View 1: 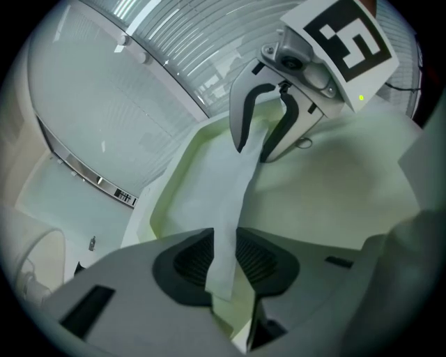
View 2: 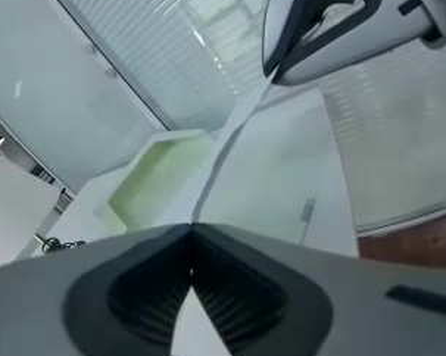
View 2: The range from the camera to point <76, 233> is 28.2 inches.
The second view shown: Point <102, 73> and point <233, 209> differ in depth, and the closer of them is point <233, 209>.
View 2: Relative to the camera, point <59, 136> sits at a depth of 35.7 inches.
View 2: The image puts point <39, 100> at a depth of 29.9 inches.
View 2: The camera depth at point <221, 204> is 17.2 inches.
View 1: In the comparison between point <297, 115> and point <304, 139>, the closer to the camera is point <297, 115>.
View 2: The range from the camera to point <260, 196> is 15.5 inches.
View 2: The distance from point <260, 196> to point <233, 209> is 2.1 inches.
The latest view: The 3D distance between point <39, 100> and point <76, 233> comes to 24.6 inches.
